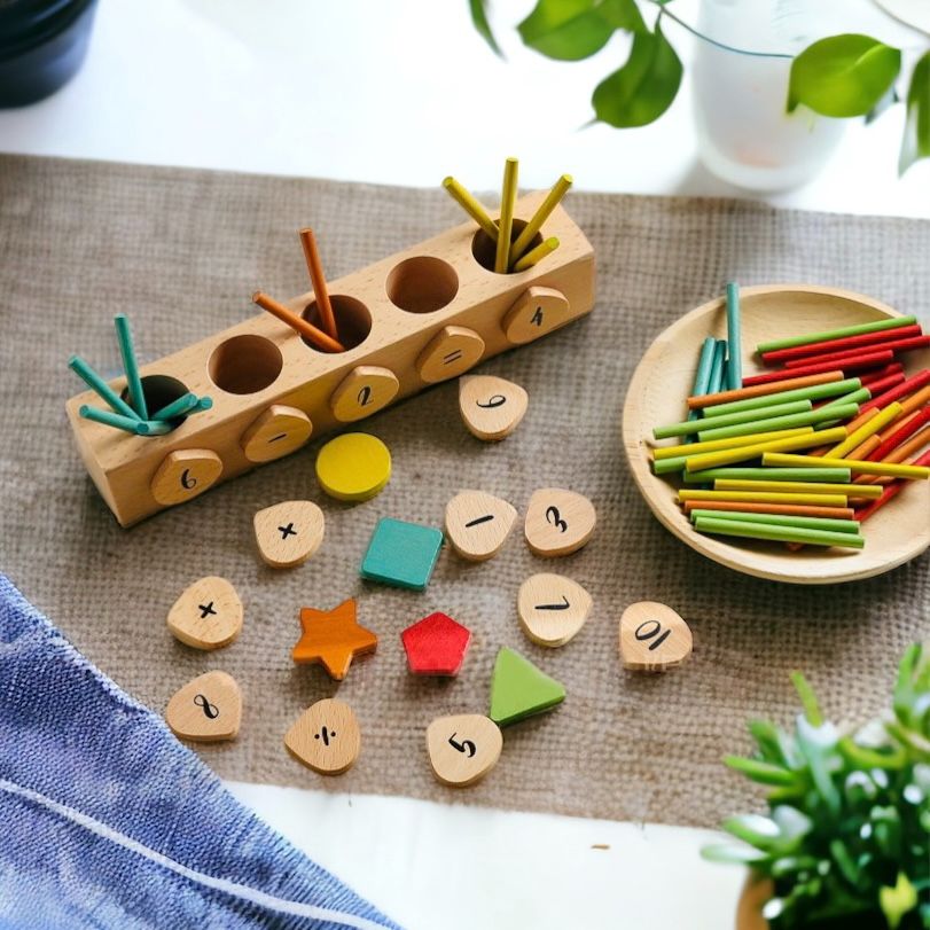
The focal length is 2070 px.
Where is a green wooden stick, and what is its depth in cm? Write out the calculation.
Location: (779, 533)
Edge pixels: (694, 524), (864, 542)
Size in pixels = √((864 − 694)² + (542 − 524)²) = 171 px
Physical size ≈ 7.7 cm
Depth = focal length × physical size / size in pixels = 2070 × 7.7 / 171 = 93.2 cm
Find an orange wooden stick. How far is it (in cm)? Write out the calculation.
Location: (318, 281)
Edge pixels: (305, 229), (334, 338)
Size in pixels = √((334 − 305)² + (338 − 229)²) = 113 px
Physical size ≈ 5.3 cm
Depth = focal length × physical size / size in pixels = 2070 × 5.3 / 113 = 97.1 cm
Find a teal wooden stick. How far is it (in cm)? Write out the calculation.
Location: (734, 338)
Edge pixels: (732, 281), (735, 389)
Size in pixels = √((735 − 732)² + (389 − 281)²) = 108 px
Physical size ≈ 5.2 cm
Depth = focal length × physical size / size in pixels = 2070 × 5.2 / 108 = 99.7 cm
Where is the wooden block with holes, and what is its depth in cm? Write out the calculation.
Location: (348, 385)
Edge pixels: (91, 473), (591, 248)
Size in pixels = √((591 − 91)² + (473 − 248)²) = 548 px
Physical size ≈ 26.3 cm
Depth = focal length × physical size / size in pixels = 2070 × 26.3 / 548 = 99.3 cm
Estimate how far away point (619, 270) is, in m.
1.064
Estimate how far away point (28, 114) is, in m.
1.140
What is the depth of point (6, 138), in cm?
112.9
